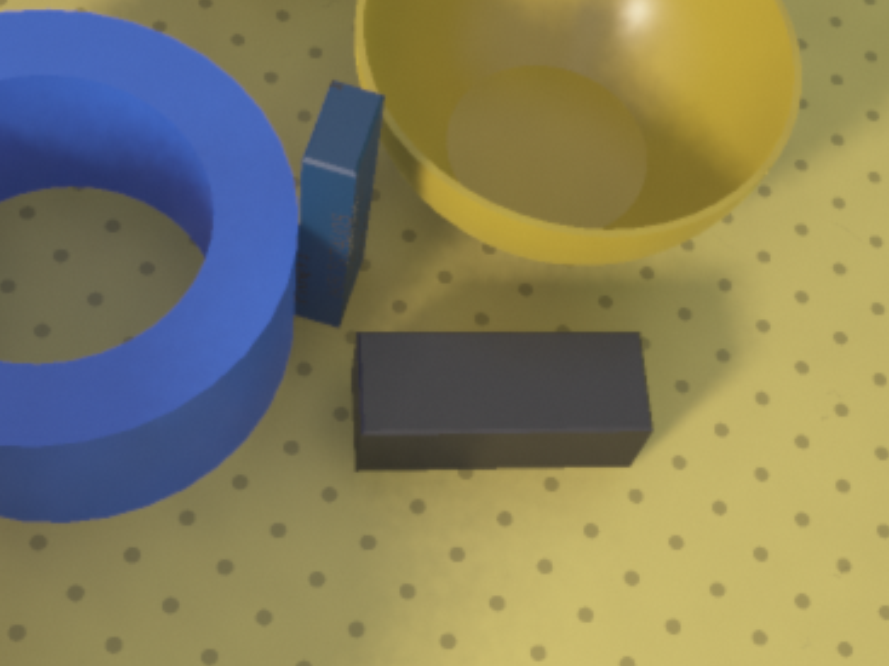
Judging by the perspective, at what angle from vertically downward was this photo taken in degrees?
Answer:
28 deg
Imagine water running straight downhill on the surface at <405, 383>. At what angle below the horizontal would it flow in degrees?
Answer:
0 deg
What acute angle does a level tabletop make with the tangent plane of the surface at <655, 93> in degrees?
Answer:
43 deg
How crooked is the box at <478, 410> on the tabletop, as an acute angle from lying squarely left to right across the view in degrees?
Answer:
4 deg
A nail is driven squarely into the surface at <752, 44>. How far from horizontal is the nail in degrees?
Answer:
17 deg
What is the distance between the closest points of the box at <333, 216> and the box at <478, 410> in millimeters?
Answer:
13 mm
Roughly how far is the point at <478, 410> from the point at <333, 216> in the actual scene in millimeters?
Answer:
58 mm
